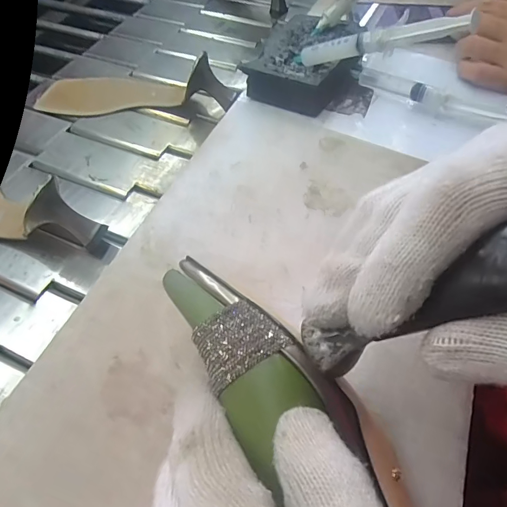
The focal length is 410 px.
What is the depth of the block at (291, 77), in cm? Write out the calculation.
Edges: (238, 65), (357, 65)
Physical span ≈ 12.2 cm
Span in pixels = 357 − 238 = 119 px
Depth = focal length × physical span ÷ span in pixels = 410 × 12.2 ÷ 119 = 42.0 cm
